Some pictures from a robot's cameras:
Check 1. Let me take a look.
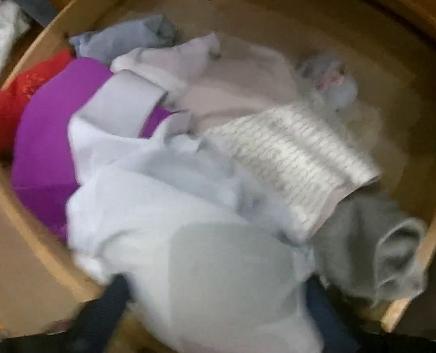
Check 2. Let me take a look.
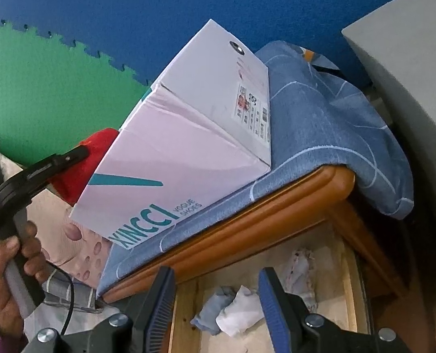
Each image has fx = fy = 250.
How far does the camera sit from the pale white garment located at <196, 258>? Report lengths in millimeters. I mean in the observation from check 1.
89 mm

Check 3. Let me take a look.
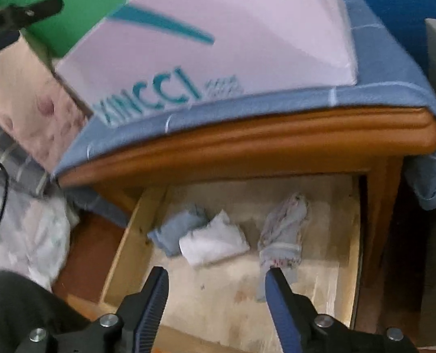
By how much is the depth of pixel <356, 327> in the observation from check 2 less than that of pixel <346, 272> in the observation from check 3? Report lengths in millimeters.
69 mm

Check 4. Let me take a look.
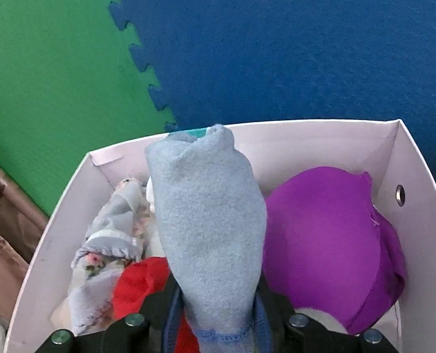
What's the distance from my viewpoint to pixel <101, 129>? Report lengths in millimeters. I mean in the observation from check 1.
115 mm

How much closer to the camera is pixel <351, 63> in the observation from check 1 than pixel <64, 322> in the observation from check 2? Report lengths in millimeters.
737 mm

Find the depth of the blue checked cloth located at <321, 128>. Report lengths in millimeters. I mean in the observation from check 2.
193 mm

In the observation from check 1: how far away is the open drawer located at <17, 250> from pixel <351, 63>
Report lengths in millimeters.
303 mm

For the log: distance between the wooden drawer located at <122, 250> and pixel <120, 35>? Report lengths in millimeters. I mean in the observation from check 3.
341 mm

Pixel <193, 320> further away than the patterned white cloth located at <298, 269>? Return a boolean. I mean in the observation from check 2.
true

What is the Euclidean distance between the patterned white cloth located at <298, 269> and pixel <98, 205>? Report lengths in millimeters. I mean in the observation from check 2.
296 mm

